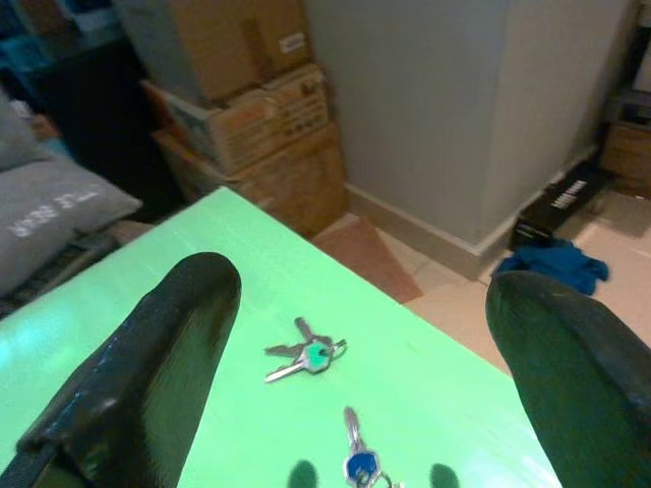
A straight line from the keys at (304, 356) to point (564, 230) would be 86.8 cm long.
In this image, the depth of the keys at (304, 356) is roughly 31.4 cm.
Of point (607, 415) and point (115, 192), the camera is farther from point (115, 192).
For point (564, 230) versus point (317, 330), the deeper object is point (564, 230).
Relative to the camera, point (411, 324) sits at a depth of 32.0 cm.
From where the picture was taken, point (154, 40) is about 86.9 cm away.
The Euclidean distance from point (317, 330) to point (607, 415) measures 27.5 cm.
The range from the camera to point (615, 127) is 103.6 cm.
